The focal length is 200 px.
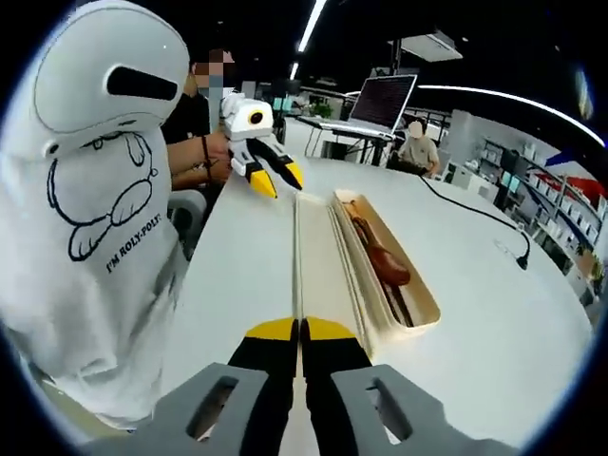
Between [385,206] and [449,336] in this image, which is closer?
[449,336]

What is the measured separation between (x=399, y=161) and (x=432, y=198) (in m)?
1.742

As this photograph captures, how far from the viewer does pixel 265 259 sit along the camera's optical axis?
0.610 feet

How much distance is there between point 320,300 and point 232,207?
17.7 centimetres

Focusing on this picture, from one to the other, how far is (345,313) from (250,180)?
0.216 m

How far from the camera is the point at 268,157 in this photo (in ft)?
1.051

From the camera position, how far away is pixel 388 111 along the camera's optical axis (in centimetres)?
54.4

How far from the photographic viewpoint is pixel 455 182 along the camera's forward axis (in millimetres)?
2506

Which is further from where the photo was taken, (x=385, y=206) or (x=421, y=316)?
(x=385, y=206)

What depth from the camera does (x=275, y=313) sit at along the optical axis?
0.138 metres

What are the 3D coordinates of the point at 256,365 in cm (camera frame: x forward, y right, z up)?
(6.3, -1.8, -5.3)

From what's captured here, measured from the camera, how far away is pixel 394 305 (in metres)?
0.151

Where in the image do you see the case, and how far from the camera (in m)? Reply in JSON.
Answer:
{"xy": [419, 304], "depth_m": 0.144}

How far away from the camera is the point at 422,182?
1.924 feet

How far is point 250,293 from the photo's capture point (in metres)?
0.150

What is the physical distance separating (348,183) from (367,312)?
0.316 metres

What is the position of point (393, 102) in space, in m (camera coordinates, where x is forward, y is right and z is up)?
(0.519, 0.306, 0.415)

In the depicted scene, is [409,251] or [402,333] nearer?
[402,333]
